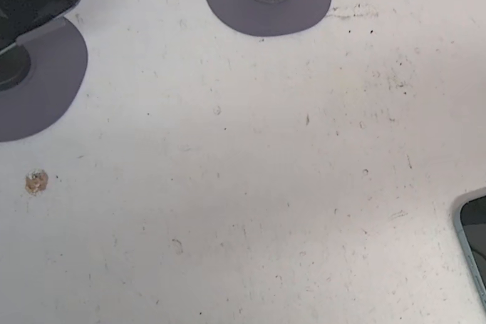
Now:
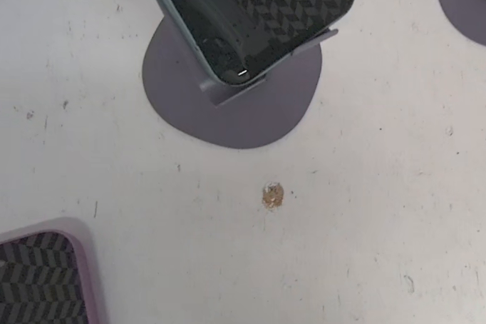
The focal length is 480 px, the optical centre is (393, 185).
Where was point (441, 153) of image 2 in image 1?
[211, 129]
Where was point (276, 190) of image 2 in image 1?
[41, 177]
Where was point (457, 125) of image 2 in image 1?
[226, 105]
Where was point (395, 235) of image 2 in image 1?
[165, 204]
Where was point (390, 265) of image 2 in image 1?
[159, 230]
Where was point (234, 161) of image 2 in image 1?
out of view
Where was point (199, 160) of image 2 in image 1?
out of view
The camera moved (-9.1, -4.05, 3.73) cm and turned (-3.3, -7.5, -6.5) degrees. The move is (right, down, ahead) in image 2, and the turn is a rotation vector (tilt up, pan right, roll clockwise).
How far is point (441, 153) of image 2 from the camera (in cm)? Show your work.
In image 1: (211, 129)
Lens distortion: small
With the camera's turn undone = (211, 129) rotated by (3.3, 7.5, 6.5) degrees = (287, 87)
Disparity in x = 287 - 441 = -154 px
Pixels from centre = 287 - 393 = -106 px
Depth = (focal length * move right - pixels from centre * move ahead) / disparity = (480 * (-9.1) - (-106) * 3.73) / (-154) = (-4368 - (-395.38)) / (-154) = -3972.62 / (-154) = 25.8 cm
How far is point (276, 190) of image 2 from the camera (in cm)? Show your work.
In image 1: (41, 177)
Lens distortion: small
With the camera's turn undone = (41, 177) rotated by (3.3, 7.5, 6.5) degrees = (132, 118)
Disparity in x = 132 - 276 = -144 px
Pixels from centre = 132 - 393 = -261 px
Depth = (focal length * move right - pixels from centre * move ahead) / disparity = (480 * (-9.1) - (-261) * 3.73) / (-144) = (-4368 - (-973.53)) / (-144) = -3394.47 / (-144) = 23.6 cm
